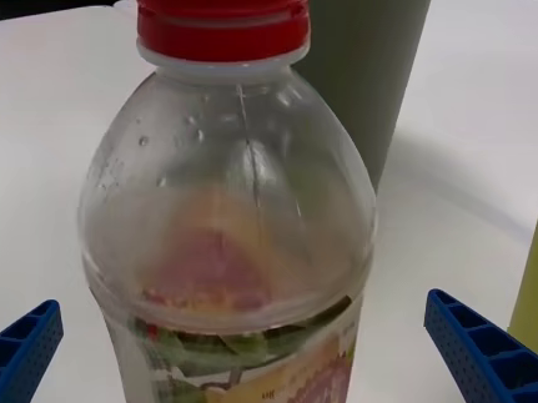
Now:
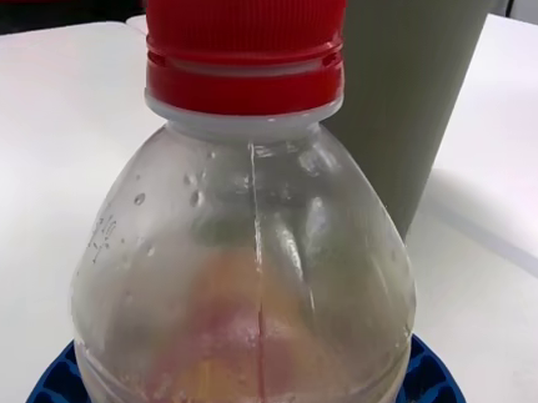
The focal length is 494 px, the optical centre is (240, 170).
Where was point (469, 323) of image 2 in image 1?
[435, 267]
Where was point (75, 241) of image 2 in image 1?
[66, 208]
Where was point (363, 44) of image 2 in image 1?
[319, 4]
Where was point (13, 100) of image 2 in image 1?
[4, 83]
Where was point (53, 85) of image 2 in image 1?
[42, 68]
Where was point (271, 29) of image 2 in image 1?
moved
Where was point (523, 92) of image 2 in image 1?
[499, 60]
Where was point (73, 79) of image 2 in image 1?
[61, 62]
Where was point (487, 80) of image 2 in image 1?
[465, 49]
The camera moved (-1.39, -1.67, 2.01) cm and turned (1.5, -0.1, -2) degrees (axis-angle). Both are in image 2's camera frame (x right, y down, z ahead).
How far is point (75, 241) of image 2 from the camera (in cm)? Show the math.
Match in image 1: (66, 208)
Lens distortion: small
Corrected for the turn = (66, 208) rotated by (-1.5, 0.1, 2) degrees = (65, 215)
Parallax in y = 215 - 241 = -26 px
Pixels from centre = 215 - 170 = 45 px
Depth = (focal length · move down - pixels from centre · move ahead) / parallax = (494 · (-1.67) - 45 · 2.01) / (-26) = (-824.98 - 90.45) / (-26) = -915.43 / (-26) = 35.2 cm
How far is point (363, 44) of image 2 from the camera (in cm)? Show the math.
Match in image 1: (319, 4)
Lens distortion: small
Corrected for the turn = (319, 4) rotated by (-1.5, 0.1, 2) degrees = (325, 21)
Parallax in x = 325 - 363 = -38 px
Pixels from centre = 325 - 240 = 85 px
Depth = (focal length · move right - pixels from centre · move ahead) / parallax = (494 · (-1.39) - 85 · 2.01) / (-38) = (-686.66 - 170.85) / (-38) = -857.51 / (-38) = 22.6 cm
